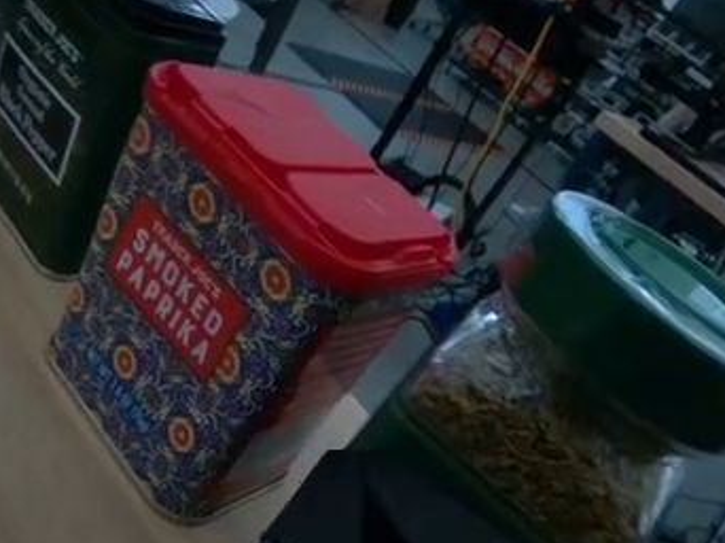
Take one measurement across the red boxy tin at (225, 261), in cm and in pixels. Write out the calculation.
Actual size: about 8.7 cm
Endpoints: (98, 420), (333, 128)
Size in the image = sqrt((333 - 98)^2 + (420 - 128)^2) = 375 px
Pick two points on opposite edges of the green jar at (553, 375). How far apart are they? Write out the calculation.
Actual size: about 3.8 cm
Endpoints: (473, 309), (678, 478)
Size in the image = sqrt((678 - 473)^2 + (478 - 309)^2) = 266 px
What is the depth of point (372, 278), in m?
0.12
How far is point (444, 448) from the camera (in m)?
0.10
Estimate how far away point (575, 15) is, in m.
2.04
